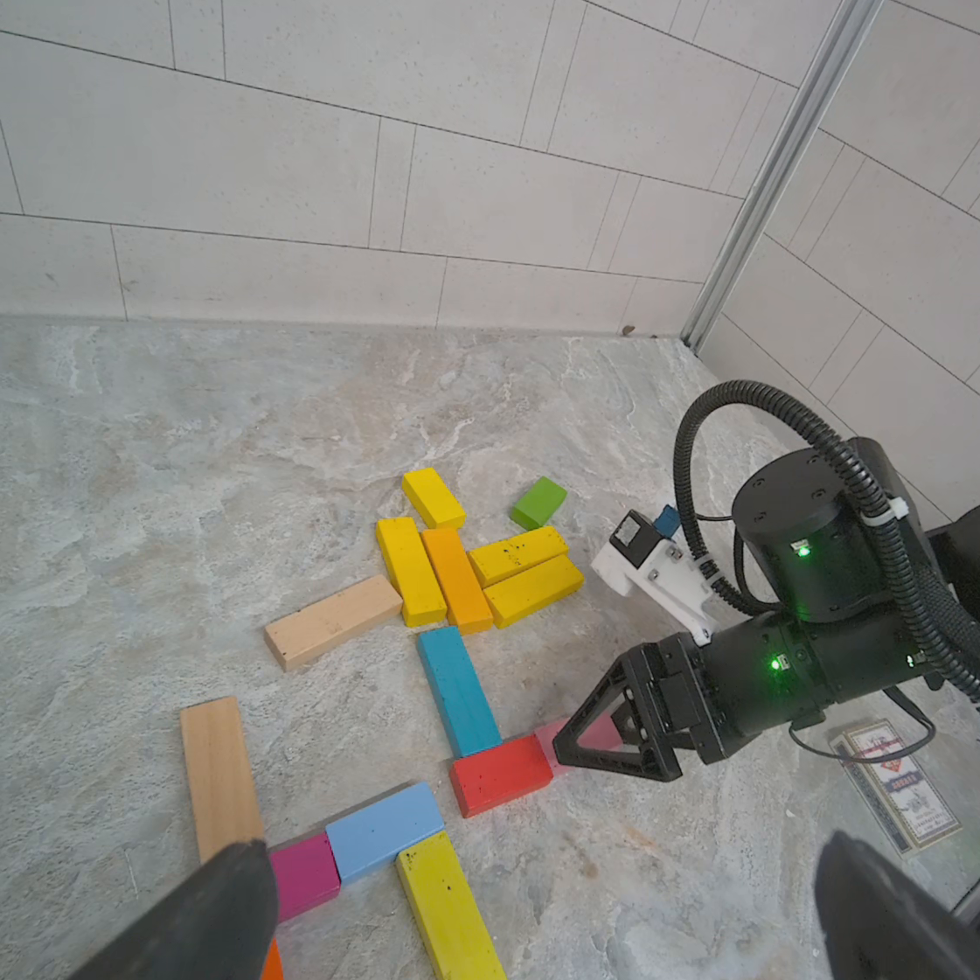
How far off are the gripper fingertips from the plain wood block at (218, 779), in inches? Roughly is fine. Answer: About 11 inches.
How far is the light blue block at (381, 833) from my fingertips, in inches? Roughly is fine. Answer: That's about 10 inches.
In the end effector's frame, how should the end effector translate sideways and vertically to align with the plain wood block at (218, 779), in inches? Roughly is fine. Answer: Aligning the claw with the plain wood block at (218, 779) in the end effector's frame takes 7 inches left and 6 inches down.
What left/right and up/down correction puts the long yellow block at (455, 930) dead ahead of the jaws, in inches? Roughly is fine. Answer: Roughly 2 inches left and 9 inches down.
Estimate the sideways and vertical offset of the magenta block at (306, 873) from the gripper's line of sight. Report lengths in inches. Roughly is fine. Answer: Just 5 inches left and 8 inches down.
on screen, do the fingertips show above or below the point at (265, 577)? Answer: In the image, the fingertips are below the point at (265, 577).
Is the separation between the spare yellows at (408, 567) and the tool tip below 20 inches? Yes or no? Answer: yes
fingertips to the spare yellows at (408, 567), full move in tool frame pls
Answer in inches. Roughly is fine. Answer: In the end effector's own frame, reaching the spare yellows at (408, 567) takes a move of 4 inches left, 5 inches down and 13 inches forward.
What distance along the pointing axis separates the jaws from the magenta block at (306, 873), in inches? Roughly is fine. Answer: 5 inches more.
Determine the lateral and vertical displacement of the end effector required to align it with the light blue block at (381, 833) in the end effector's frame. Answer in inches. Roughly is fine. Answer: The gripper should go 4 inches left and 8 inches down.
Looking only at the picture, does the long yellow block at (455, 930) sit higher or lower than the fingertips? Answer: The long yellow block at (455, 930) is lower in the picture.
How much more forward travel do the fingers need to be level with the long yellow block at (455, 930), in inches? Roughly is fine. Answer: Close to 5 inches.
